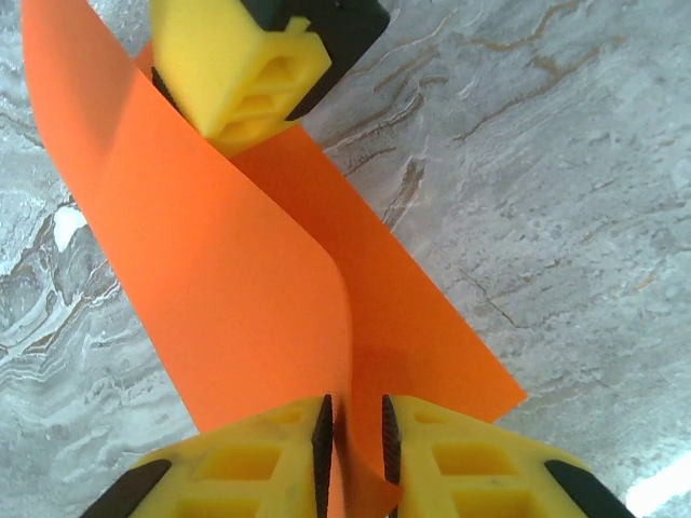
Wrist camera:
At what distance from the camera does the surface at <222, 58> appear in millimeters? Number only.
79
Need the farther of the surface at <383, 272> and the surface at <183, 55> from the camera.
surface at <383, 272>
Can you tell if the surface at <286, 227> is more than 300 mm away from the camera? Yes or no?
No
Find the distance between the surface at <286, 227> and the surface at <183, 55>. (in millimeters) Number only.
57
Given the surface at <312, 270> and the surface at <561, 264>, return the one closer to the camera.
surface at <561, 264>
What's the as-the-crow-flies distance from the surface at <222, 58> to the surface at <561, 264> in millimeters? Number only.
94
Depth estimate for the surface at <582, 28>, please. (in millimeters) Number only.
113
